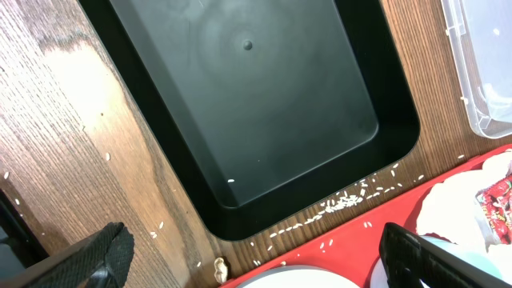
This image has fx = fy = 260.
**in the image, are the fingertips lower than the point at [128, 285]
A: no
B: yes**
A

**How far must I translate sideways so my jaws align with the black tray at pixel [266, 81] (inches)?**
0.3 in right

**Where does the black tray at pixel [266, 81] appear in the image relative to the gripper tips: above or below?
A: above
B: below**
A

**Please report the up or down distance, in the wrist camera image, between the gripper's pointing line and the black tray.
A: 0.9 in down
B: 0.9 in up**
B

